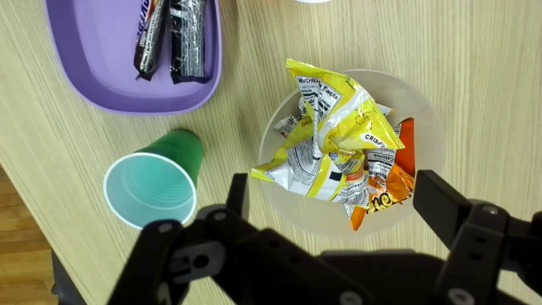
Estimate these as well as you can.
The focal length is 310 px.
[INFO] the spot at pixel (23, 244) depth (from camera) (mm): 1368
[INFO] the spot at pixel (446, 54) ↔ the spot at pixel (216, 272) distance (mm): 383
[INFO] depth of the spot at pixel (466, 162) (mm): 428
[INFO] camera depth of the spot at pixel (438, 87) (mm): 388
